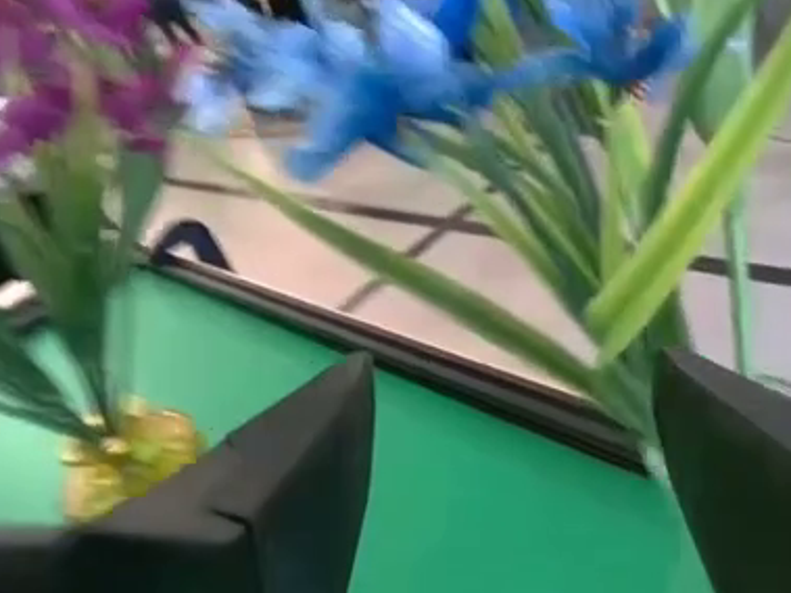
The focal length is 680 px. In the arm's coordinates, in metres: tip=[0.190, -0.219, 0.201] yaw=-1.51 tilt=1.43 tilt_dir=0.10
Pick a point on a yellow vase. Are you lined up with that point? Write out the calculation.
Yellow vase: pixel (120, 468)
Spot straight below the gripper: below the image
Error right in the image: about -0.205 m
Error up in the image: about 0.149 m
Image right, in the arm's axes = (cos(yaw), sin(yaw)) = (cos(-1.51), sin(-1.51)) = (0.061, -0.998)
Image up, in the arm's axes = (-sin(yaw), cos(yaw)) = (0.998, 0.061)
Move = error right * image right + error up * image up = -0.205 * (0.061, -0.998) + 0.149 * (0.998, 0.061) = (0.136, 0.214) m
Target = tip + move = (0.190, -0.219) + (0.136, 0.214) = (0.326, -0.005) m
Length of the move = sqrt(0.136^2 + 0.214^2) = 0.254 m
Lined up (within 0.02 m)? 0.254 >= 0.02, so no
